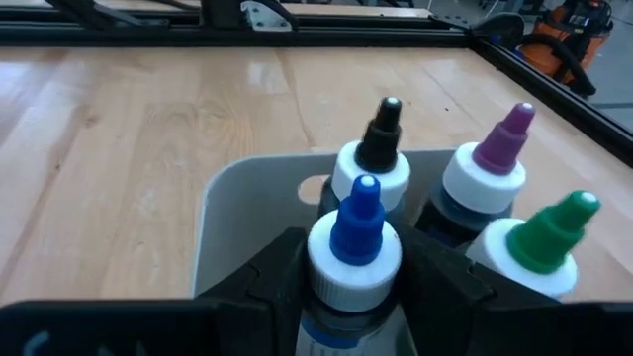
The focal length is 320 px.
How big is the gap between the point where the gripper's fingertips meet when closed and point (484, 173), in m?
0.053

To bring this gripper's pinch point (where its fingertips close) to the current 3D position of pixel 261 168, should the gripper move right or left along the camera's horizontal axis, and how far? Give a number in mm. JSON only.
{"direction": "left", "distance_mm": 35}

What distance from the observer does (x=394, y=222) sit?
10.8cm

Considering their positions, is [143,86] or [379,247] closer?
[379,247]

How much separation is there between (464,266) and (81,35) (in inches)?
15.96

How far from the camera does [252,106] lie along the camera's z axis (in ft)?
0.947

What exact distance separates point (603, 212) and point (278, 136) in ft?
0.892

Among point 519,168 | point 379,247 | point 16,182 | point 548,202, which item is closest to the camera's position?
point 379,247

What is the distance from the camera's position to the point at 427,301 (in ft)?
0.257

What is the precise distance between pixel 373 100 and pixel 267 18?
180 millimetres

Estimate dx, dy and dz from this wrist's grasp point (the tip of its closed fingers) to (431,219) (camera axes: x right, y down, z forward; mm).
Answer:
(35, -3, 18)

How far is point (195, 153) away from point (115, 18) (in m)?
0.225

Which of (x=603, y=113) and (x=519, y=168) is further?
(x=603, y=113)

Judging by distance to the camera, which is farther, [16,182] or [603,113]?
[603,113]

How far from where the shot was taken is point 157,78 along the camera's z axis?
0.298m

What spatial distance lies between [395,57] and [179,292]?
357mm

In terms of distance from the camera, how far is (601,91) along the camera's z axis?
2381mm

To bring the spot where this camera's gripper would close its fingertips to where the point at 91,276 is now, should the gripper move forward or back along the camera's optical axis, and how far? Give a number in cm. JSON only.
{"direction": "forward", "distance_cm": 5.8}

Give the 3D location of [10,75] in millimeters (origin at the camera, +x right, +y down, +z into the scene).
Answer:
(-261, -88, 270)

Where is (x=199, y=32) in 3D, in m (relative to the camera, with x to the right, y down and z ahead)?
(-0.133, -0.165, 0.356)

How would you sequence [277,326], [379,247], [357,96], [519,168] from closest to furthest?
[277,326], [379,247], [519,168], [357,96]

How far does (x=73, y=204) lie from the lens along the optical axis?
0.639ft

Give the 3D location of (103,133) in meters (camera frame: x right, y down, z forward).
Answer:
(-0.162, -0.034, 0.239)

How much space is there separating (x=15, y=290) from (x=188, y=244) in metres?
0.081

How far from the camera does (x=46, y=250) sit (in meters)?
0.173

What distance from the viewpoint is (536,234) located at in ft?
0.276

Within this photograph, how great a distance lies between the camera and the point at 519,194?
0.258 metres
